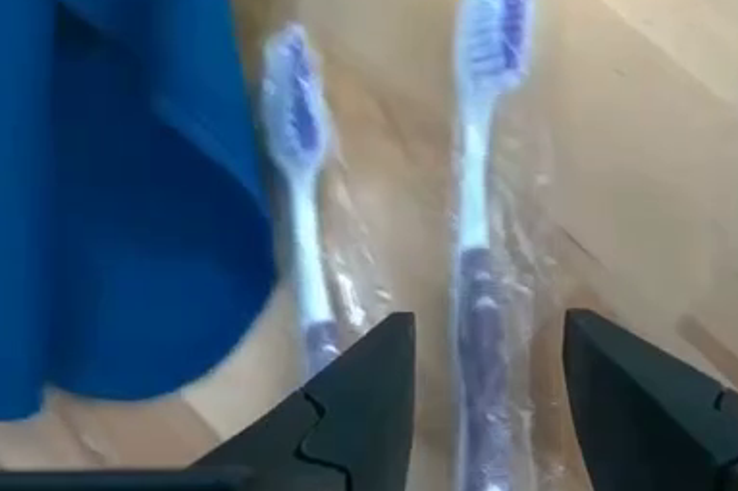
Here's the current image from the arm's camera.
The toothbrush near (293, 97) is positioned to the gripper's left.
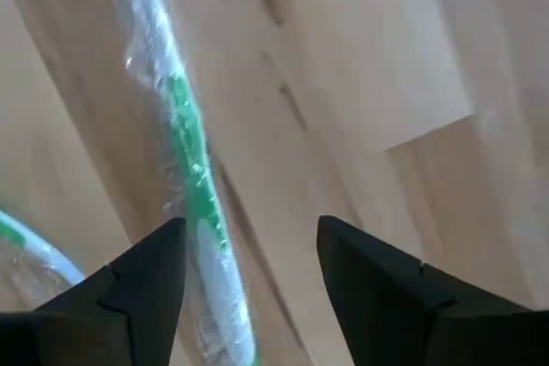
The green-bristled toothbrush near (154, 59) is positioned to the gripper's left.
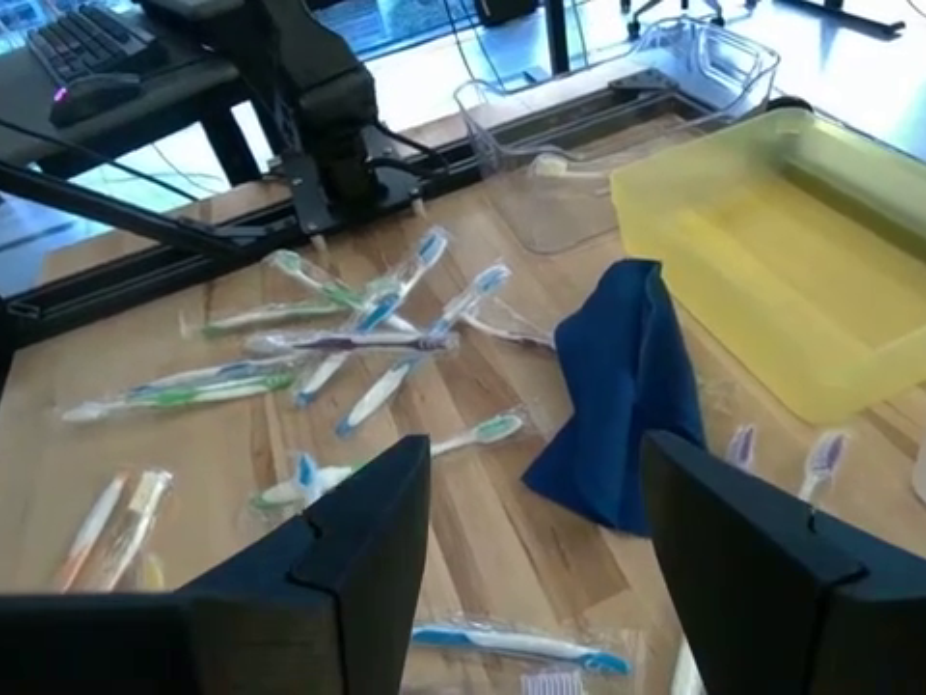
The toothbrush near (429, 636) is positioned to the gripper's left.
